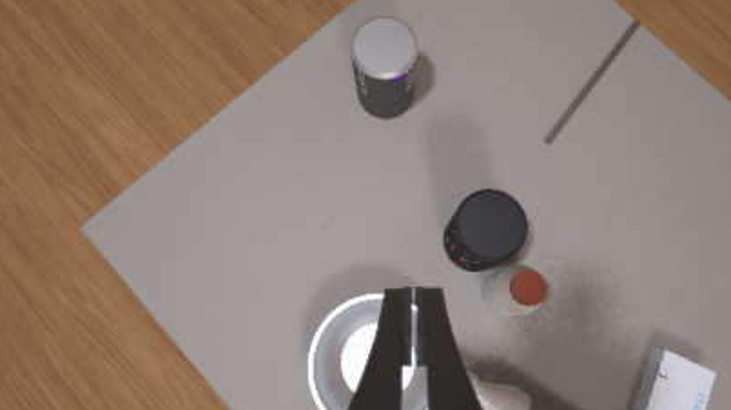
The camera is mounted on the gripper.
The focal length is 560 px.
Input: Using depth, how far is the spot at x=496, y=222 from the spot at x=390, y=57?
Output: 184 millimetres.
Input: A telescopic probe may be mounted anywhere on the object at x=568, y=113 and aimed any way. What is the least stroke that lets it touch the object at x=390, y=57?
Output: 157 millimetres.
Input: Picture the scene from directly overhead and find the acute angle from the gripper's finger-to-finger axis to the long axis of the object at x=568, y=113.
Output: 51°.
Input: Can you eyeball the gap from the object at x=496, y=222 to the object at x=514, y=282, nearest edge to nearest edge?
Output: 7 millimetres.
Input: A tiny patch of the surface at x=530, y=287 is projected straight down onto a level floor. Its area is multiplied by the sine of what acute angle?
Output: 90°.
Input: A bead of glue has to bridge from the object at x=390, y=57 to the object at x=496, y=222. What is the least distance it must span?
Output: 132 millimetres.
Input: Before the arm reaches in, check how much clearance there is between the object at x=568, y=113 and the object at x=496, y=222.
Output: 110 millimetres.
